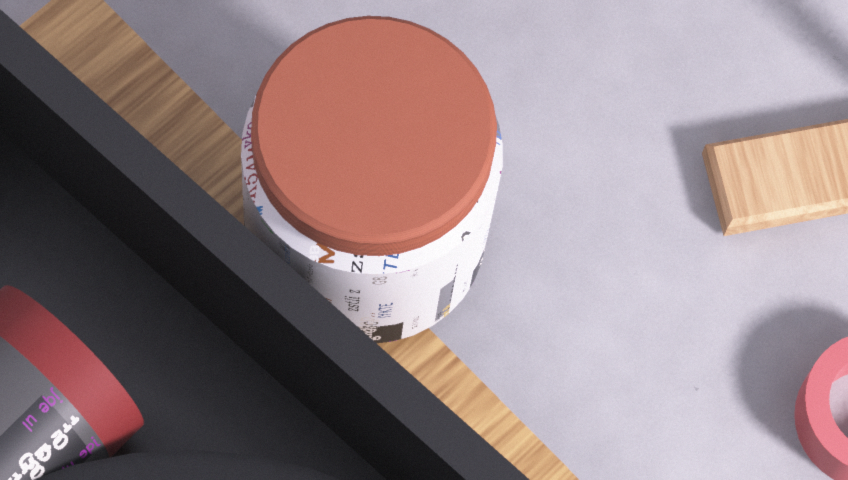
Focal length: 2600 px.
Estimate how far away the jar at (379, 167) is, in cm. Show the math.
True span: about 8.2 cm
Edge pixels: (291, 267), (472, 63)
Apparent span = sqrt((472 - 291)^2 + (267 - 63)^2) = 273 px
Depth = focal length * true span / apparent span = 2600 * 8.2 / 273 = 78.1 cm
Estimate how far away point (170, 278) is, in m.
0.836
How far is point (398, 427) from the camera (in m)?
0.763
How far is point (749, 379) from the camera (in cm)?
84.5
